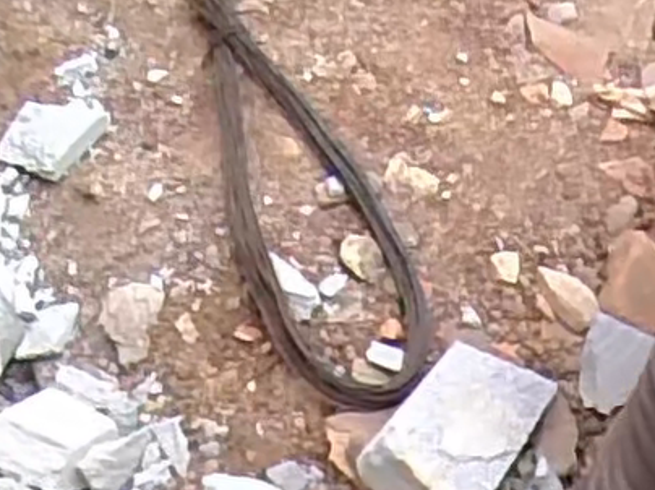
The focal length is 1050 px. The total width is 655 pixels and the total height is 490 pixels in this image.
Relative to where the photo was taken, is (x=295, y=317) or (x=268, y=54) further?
(x=268, y=54)

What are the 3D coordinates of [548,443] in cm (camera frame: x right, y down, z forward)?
(15.2, 13.6, 71.6)

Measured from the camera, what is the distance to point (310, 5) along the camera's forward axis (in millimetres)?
921

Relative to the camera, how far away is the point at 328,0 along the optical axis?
0.924m

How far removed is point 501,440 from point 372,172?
25.5cm

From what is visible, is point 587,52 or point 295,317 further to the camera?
point 587,52

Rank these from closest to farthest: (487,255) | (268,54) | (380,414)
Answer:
1. (380,414)
2. (487,255)
3. (268,54)

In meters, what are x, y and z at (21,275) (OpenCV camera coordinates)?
(-0.247, 0.024, 0.858)

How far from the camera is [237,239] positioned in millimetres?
787

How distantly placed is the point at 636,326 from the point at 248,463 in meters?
0.294

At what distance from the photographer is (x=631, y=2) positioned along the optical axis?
989 mm

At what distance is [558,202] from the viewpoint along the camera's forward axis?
2.714 feet

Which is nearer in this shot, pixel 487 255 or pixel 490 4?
pixel 487 255

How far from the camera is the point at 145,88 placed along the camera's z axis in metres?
0.907

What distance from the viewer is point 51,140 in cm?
87.6

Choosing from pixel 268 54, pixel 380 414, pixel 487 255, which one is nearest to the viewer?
pixel 380 414

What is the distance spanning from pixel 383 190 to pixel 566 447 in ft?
0.797

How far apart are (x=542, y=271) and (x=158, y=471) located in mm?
321

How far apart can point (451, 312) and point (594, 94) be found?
0.860 feet

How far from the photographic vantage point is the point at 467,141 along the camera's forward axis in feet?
2.784

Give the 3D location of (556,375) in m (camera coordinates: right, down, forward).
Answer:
(0.167, 0.095, 0.760)

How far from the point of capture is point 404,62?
0.889 metres

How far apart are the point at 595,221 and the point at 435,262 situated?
13.8 centimetres
